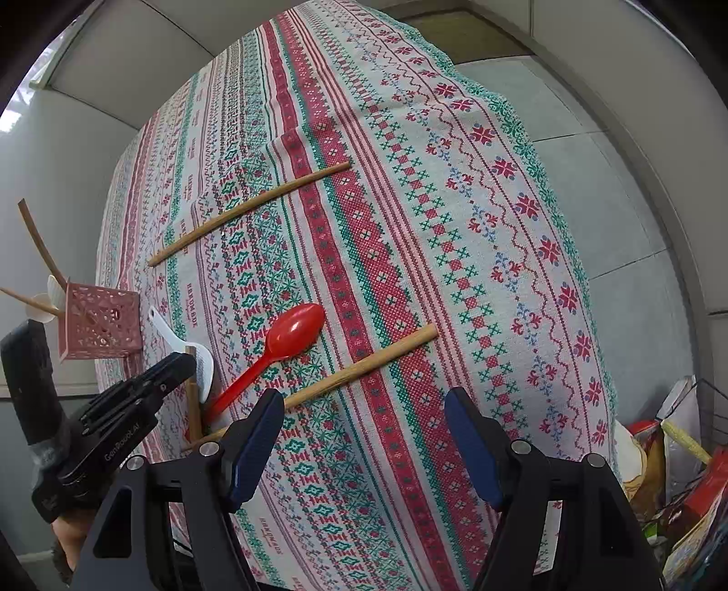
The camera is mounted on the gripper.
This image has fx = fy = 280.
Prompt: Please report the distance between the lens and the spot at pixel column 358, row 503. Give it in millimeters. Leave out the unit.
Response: 160

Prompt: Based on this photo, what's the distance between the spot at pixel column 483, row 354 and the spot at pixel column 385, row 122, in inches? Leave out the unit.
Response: 6.5

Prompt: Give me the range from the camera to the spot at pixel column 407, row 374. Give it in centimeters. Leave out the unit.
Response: 15.5

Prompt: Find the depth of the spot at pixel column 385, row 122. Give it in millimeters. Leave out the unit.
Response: 161

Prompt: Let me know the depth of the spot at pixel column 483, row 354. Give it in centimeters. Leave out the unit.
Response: 14.2

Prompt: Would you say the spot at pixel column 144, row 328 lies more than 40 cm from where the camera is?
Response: no

